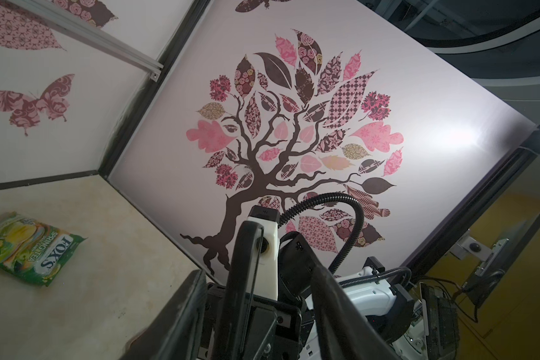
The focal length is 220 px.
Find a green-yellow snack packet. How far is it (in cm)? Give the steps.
Location: (26, 246)
Edges: (10, 272), (29, 218)
Size in pixels = sqrt((29 - 10)^2 + (272 - 218)^2) = 57 px
Actual size: about 10.8 cm
Distance from the camera = focal length * actual size / size in pixels = 220 * 10.8 / 57 = 41.7 cm
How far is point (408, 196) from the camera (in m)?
0.66
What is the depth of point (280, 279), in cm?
26.6
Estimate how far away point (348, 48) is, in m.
0.67
